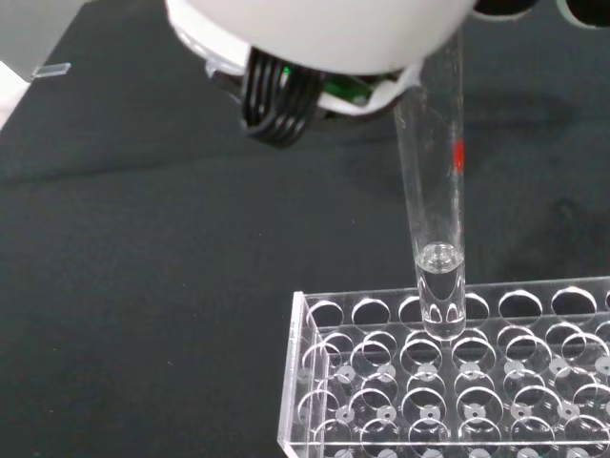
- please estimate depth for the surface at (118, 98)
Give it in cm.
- Maybe 60.0 centimetres.
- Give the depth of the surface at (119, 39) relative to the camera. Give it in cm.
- 67.7 centimetres, roughly.
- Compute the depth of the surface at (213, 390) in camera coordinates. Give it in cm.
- Depth: 36.4 centimetres.
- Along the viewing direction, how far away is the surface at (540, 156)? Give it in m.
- It's roughly 0.426 metres from the lens.
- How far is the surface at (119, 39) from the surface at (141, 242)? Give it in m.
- Straight line: 0.327 metres.
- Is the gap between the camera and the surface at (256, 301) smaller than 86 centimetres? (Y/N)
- Y
